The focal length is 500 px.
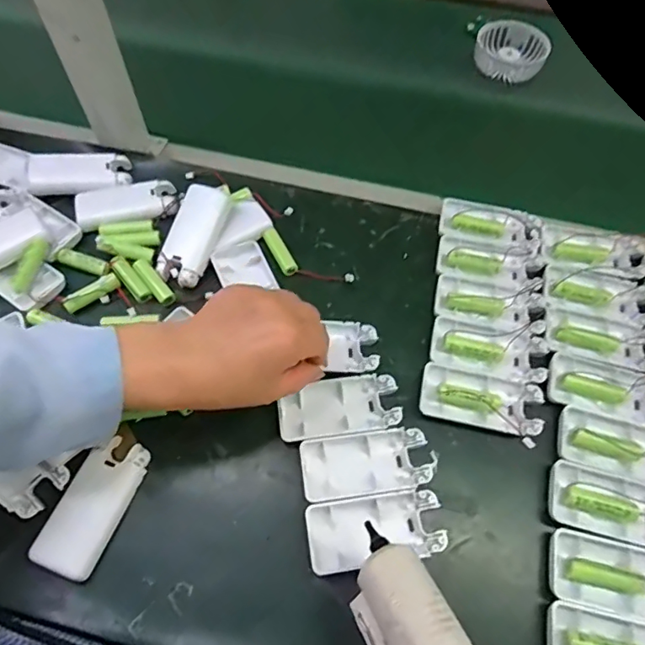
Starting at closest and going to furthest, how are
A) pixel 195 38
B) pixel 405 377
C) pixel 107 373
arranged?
pixel 107 373
pixel 405 377
pixel 195 38

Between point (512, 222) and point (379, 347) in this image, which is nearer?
point (379, 347)

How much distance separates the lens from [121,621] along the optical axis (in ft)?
1.088

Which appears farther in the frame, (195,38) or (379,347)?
(195,38)

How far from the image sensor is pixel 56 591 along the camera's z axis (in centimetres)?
33.8

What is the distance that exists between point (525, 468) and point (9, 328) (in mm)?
374

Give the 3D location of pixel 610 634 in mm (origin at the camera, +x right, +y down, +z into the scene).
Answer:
(192, 208, 333)

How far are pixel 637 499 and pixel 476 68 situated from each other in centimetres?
53.1

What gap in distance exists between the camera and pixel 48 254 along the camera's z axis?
1.469ft

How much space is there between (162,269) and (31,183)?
16.4 centimetres

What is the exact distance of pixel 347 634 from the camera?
0.328m

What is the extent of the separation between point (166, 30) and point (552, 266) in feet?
2.013

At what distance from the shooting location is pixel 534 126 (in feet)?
2.020

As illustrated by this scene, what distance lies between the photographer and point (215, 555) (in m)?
0.355

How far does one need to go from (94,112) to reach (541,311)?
46.7 centimetres

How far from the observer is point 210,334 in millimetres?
319

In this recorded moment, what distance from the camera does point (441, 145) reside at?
2.058 ft

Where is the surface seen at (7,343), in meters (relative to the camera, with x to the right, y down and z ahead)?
(-0.189, 0.013, 0.299)

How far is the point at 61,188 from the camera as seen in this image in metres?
0.490

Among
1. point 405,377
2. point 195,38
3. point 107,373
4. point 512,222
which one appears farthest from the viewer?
point 195,38

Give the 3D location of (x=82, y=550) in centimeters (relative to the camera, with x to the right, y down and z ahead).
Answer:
(-16.4, 15.6, 34.1)

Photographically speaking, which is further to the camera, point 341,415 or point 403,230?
point 403,230

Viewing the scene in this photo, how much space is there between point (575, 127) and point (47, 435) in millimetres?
639
